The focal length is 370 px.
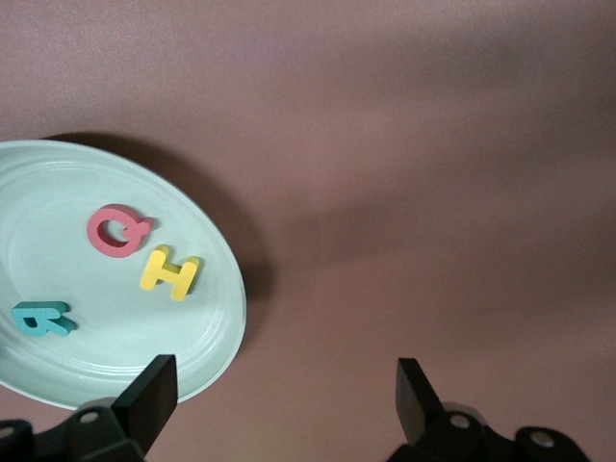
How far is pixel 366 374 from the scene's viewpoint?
0.303 m

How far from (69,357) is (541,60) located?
366 millimetres

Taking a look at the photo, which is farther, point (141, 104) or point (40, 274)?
point (40, 274)

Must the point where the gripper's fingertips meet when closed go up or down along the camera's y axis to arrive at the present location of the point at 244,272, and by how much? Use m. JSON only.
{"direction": "up", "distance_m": 0.036}

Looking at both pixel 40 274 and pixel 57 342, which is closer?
pixel 40 274

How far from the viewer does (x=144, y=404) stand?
12.2 centimetres

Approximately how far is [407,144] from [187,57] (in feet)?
0.436

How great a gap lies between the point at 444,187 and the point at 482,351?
0.149 metres

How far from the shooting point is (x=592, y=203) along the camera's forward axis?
0.810 feet

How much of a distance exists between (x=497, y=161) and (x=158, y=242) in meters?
0.219

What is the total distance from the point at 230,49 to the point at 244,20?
0.052 ft

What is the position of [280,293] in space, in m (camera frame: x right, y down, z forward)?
(-0.021, 0.041, 0.264)

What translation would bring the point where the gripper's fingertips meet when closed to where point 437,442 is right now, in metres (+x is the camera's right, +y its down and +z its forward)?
(0.043, -0.009, -0.069)

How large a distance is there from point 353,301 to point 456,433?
17.2 cm

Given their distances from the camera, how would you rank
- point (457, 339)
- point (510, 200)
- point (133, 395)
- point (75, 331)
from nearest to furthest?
point (133, 395) < point (510, 200) < point (75, 331) < point (457, 339)

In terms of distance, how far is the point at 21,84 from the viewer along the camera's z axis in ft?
0.653

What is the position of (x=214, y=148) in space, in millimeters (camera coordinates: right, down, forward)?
(-57, -51, 219)

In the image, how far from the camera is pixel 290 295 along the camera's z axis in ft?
0.870

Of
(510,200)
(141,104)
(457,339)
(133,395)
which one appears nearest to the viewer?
(133,395)

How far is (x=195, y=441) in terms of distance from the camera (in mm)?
327

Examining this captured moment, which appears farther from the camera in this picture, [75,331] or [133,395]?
[75,331]

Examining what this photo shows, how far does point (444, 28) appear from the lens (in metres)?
0.198

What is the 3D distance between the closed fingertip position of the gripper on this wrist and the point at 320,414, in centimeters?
18.2

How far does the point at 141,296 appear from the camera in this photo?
25.5 centimetres

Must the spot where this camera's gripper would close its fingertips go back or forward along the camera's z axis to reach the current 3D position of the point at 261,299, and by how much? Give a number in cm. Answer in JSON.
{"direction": "forward", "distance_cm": 10.1}

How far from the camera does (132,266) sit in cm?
24.4

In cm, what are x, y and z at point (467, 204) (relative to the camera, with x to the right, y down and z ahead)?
(10.2, -2.0, 24.2)
